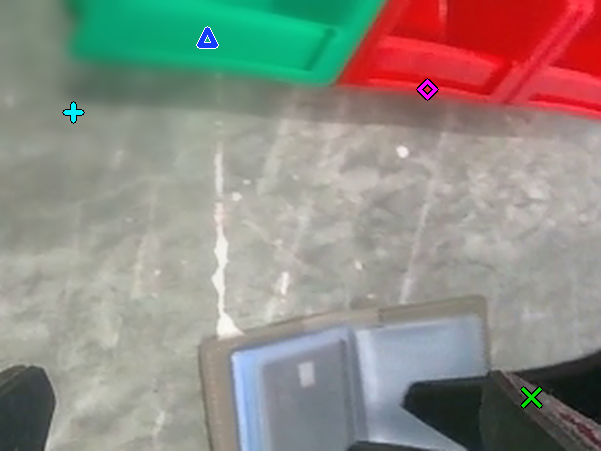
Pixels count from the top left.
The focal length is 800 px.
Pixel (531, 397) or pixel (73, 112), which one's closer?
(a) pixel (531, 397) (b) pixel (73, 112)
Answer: a
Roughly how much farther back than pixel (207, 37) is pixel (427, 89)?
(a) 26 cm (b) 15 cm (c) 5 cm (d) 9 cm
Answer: d
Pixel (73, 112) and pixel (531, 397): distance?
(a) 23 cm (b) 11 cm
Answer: a
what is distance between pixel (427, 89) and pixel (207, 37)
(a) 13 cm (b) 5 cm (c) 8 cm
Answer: a
